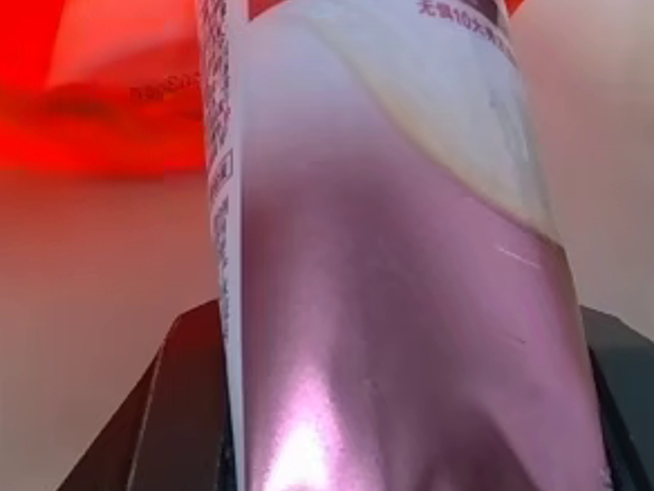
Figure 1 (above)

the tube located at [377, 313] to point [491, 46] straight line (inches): 1.4
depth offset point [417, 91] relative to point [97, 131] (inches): -2.8
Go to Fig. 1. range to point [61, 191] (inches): 6.1
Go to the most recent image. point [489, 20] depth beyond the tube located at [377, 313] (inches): 1.0
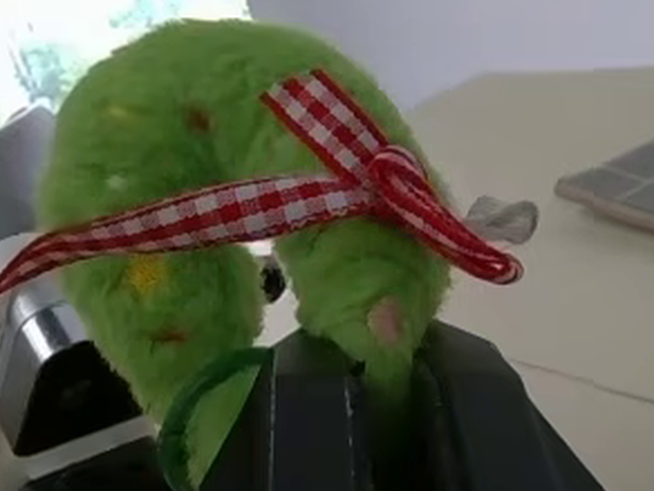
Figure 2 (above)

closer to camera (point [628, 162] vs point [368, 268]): point [368, 268]
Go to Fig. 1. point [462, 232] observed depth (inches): 2.7
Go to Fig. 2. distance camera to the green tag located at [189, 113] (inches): 4.0
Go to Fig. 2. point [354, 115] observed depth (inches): 3.5
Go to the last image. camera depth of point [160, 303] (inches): 4.1
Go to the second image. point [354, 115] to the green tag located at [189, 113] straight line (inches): 0.9
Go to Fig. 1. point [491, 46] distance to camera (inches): 3.4
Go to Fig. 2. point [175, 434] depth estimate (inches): 4.0
